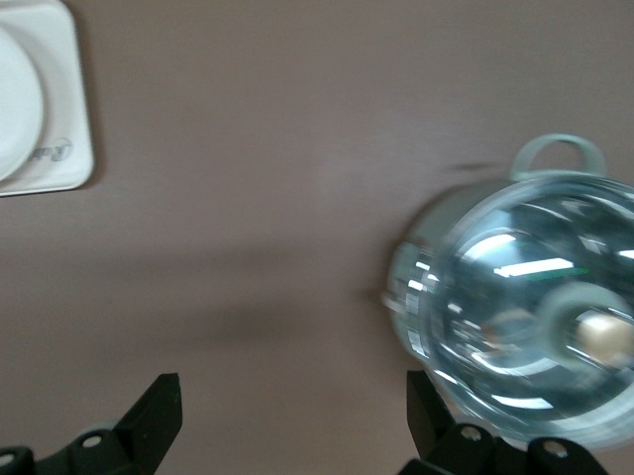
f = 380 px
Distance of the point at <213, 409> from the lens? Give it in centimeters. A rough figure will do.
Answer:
Looks like 48 centimeters.
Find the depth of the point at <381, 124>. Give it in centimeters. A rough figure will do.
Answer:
44 centimeters.
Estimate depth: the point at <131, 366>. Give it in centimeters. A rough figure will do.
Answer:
Close to 48 centimeters.
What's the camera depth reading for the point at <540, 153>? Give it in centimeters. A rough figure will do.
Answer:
It's about 43 centimeters away.
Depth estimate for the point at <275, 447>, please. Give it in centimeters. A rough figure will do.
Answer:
That's 48 centimeters.
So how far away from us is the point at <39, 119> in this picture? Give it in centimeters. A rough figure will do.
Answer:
I'd say 44 centimeters.
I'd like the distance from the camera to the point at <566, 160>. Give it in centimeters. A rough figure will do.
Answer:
Maybe 43 centimeters.
